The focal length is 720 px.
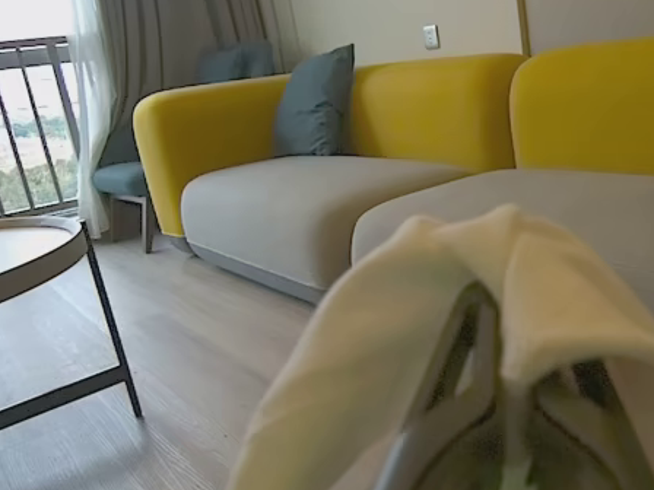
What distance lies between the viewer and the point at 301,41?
11.722 ft

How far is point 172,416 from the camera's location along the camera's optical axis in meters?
1.71

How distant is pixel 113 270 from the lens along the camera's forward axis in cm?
302.0

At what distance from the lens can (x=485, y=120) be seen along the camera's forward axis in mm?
2089

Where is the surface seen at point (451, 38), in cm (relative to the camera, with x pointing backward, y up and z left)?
(-261.9, 77.1, -44.6)

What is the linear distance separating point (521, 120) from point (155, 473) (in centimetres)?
122.3

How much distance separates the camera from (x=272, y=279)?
7.457 feet

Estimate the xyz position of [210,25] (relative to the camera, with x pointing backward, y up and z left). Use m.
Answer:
(-3.660, 1.056, 0.536)

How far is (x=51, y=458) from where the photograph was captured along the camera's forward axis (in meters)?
1.65

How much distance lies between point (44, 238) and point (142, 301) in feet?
3.73

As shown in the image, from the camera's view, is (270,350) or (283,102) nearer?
(270,350)

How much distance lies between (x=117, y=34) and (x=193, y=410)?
2289mm

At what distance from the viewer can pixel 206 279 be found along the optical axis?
2.66m

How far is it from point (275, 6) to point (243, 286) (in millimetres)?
1788

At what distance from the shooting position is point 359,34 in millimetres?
3137

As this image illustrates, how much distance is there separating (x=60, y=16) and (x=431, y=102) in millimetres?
2056

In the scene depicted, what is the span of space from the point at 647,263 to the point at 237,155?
2.13m

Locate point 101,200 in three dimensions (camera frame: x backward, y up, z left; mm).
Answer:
(-3558, 206, 959)

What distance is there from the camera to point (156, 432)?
1.65 m
